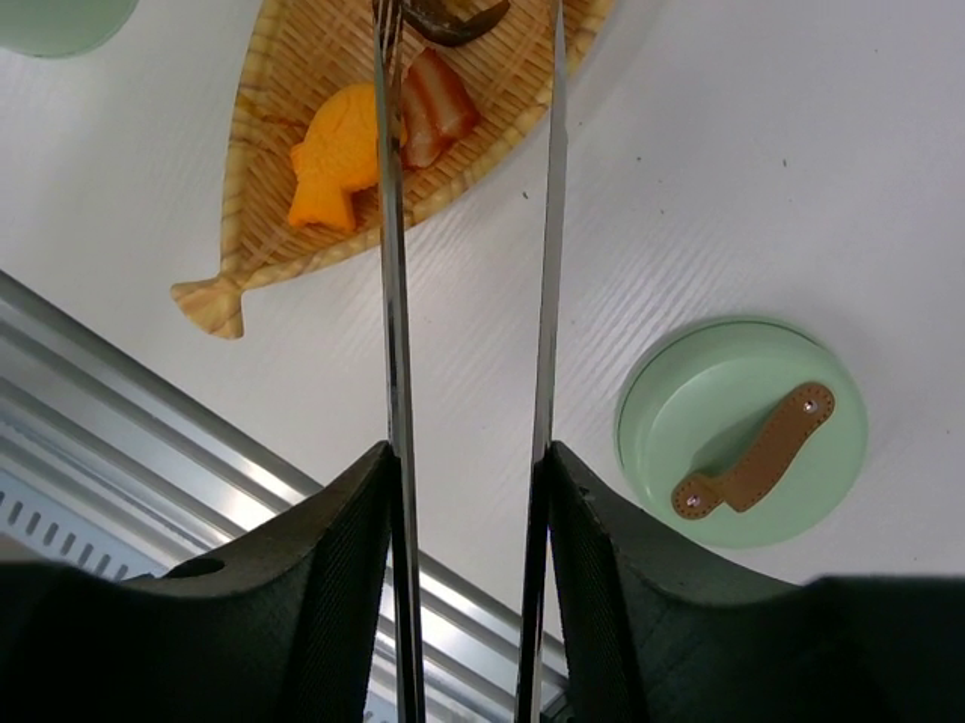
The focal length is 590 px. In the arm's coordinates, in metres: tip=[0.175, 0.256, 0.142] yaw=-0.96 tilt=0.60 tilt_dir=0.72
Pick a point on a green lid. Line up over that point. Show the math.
Green lid: pixel (698, 399)
Where the gripper would land: (493, 334)
Error right in the image ≈ 0.090 m
Error up in the image ≈ -0.021 m
Image right, in the arm's axes = (cos(yaw), sin(yaw)) = (cos(-0.96), sin(-0.96)) = (0.574, -0.819)
Image up, in the arm's axes = (-sin(yaw), cos(yaw)) = (0.819, 0.574)
Move = error right * image right + error up * image up = 0.090 * (0.574, -0.819) + (-0.021) * (0.819, 0.574) = (0.034, -0.086) m
Goal = tip + move = (0.175, 0.256) + (0.034, -0.086) = (0.209, 0.170) m
Distance to move = sqrt(0.034^2 + (-0.086)^2) = 0.092 m
Already lined up (within 0.02 m)? 0.092 >= 0.02, so no
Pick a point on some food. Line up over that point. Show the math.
Food: pixel (441, 113)
Where the gripper would land: (493, 334)
Error right in the image ≈ -0.020 m
Error up in the image ≈ 0.092 m
Image right, in the arm's axes = (cos(yaw), sin(yaw)) = (cos(-0.96), sin(-0.96)) = (0.574, -0.819)
Image up, in the arm's axes = (-sin(yaw), cos(yaw)) = (0.819, 0.574)
Move = error right * image right + error up * image up = -0.020 * (0.574, -0.819) + 0.092 * (0.819, 0.574) = (0.064, 0.069) m
Goal = tip + move = (0.175, 0.256) + (0.064, 0.069) = (0.239, 0.325) m
Distance to move = sqrt(0.064^2 + 0.069^2) = 0.094 m
Already lined up (within 0.02 m)? 0.094 >= 0.02, so no
